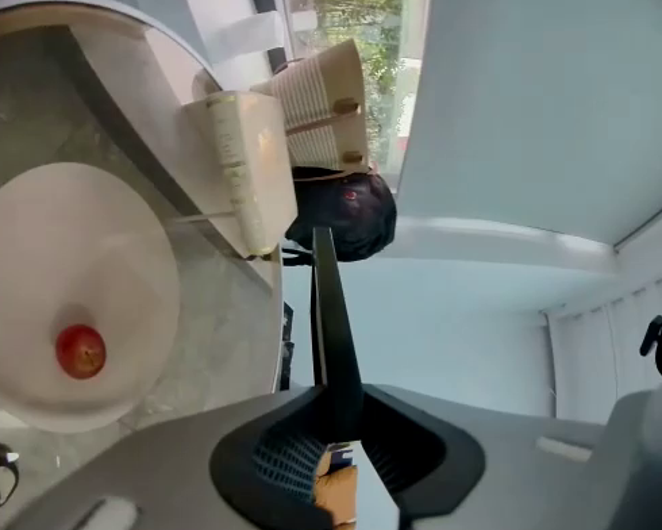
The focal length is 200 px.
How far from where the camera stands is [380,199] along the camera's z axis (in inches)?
23.37

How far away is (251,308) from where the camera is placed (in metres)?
0.457

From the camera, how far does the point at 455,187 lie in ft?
2.279

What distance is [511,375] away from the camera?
1294mm

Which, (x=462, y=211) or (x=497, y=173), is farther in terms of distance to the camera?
(x=462, y=211)

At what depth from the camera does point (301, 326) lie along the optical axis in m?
1.743

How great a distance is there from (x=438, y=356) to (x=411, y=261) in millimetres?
1167

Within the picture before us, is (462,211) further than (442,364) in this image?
No

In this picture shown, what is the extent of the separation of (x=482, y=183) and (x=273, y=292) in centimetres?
83.0

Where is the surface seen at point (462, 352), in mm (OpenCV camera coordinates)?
(1145, 742, 1464)

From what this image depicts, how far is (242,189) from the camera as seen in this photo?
10.04 inches

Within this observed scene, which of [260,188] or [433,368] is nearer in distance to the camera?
[260,188]

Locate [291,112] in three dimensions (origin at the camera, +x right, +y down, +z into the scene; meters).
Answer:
(-0.088, -0.326, 0.390)

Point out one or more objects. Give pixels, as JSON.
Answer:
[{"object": "white plate", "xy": [64, 290]}, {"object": "red fruit", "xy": [81, 350]}]

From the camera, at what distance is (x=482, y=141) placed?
50.7 centimetres

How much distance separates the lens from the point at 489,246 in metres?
0.801

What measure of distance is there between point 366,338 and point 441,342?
25.85 inches

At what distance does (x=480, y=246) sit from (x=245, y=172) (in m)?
0.970
